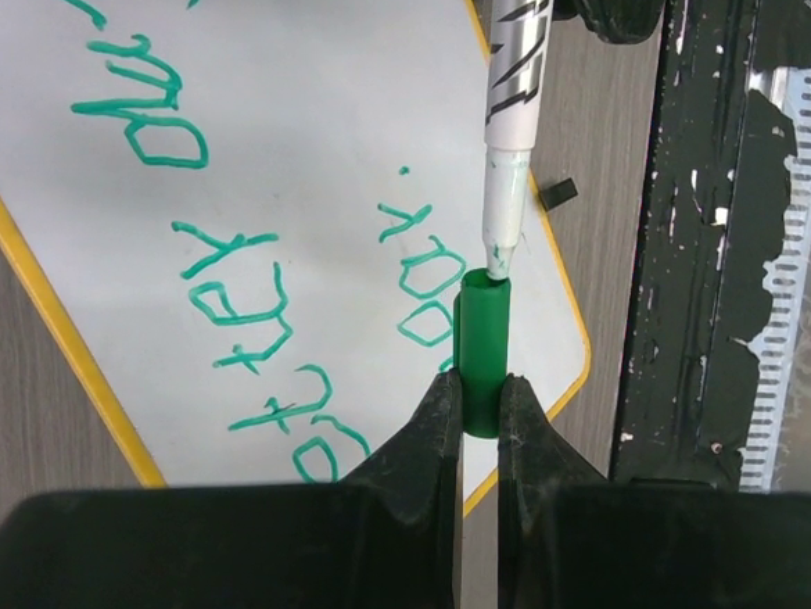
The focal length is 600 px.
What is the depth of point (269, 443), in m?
0.24
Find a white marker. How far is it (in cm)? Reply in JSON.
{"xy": [519, 79], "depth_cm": 10.4}
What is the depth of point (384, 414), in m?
0.28
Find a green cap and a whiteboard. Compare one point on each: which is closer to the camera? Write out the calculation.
Green cap: pixel (481, 301), depth ~ 12.8 cm
Whiteboard: pixel (221, 128), depth ~ 23.5 cm
Depths: 12.8 < 23.5
Closer: green cap
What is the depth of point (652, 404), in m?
0.46
